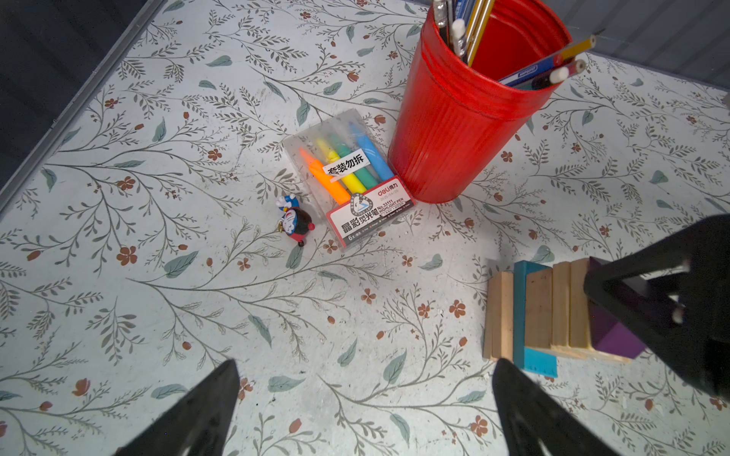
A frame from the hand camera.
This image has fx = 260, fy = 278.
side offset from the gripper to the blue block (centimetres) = 14 right
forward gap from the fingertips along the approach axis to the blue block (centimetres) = 8
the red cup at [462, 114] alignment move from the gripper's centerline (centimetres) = 7 right, then 7 up
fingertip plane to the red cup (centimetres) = 14
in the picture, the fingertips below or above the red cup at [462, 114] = below
